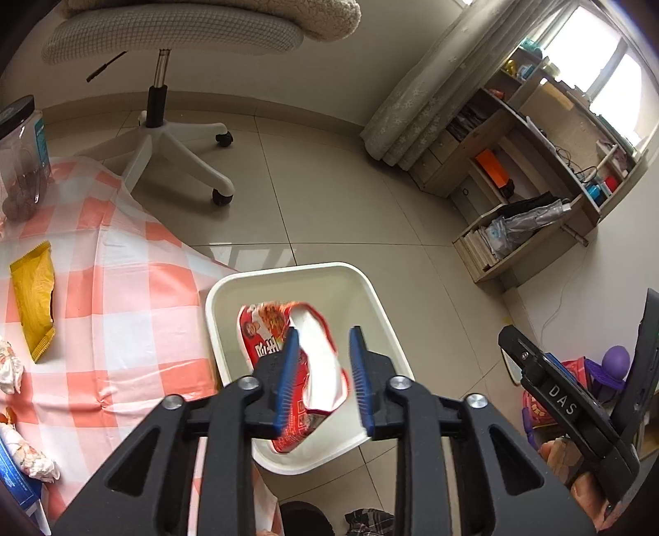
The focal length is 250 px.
Question: Tell which is farther away: pixel [243, 403] or pixel [436, 71].
Answer: Pixel [436, 71].

Question: how far away is pixel [436, 71] from pixel [243, 403]
In inches, please.
Answer: 48.4 inches.

Question: Guess how far pixel [486, 242] is from the lens. In inches, please.
Answer: 39.9 inches.

Question: Which is closer to where the photo was taken from, pixel [293, 298] or pixel [469, 373]?
Answer: Pixel [293, 298].

Question: Estimate depth: pixel [159, 267]. In inches, please.
Answer: 9.4 inches.

Question: Pixel [521, 184] is how far from the camera? In inches, please.
Answer: 40.6 inches.

